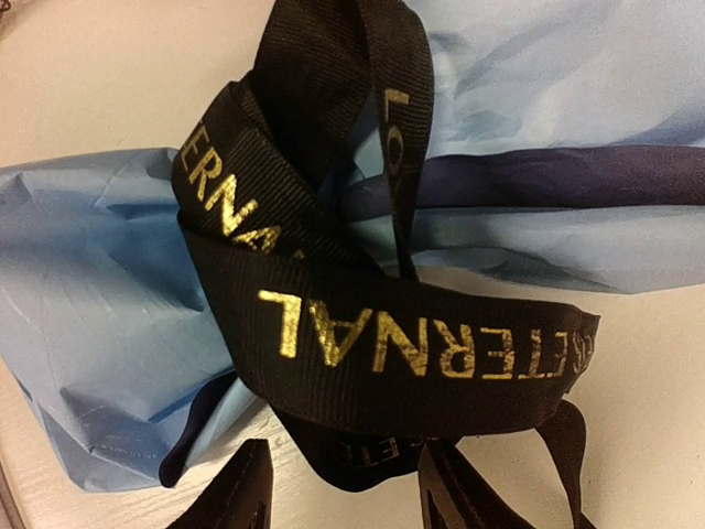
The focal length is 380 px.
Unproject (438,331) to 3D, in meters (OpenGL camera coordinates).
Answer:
(0.015, -0.011, -0.059)

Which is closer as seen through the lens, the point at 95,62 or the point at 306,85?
the point at 306,85

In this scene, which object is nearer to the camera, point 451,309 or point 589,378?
point 451,309

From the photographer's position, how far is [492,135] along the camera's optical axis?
8.8cm

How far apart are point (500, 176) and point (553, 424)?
104 mm

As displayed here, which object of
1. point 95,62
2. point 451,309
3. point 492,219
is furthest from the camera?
point 95,62

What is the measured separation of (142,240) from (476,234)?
0.082 meters

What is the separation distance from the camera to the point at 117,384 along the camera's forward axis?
0.273ft

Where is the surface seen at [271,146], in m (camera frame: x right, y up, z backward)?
(-0.014, 0.023, -0.069)

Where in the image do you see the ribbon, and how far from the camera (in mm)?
[384, 343], 57 mm

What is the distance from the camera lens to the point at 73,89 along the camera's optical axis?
19.1cm

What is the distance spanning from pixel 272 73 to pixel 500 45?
0.177 ft

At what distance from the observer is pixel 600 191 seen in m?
0.079

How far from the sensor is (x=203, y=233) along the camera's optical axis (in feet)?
0.243

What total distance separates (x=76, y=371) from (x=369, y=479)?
0.092 metres

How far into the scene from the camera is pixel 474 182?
9.0 cm

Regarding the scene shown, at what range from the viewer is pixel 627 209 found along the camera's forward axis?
7.6 centimetres

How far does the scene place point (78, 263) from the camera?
8.0 cm
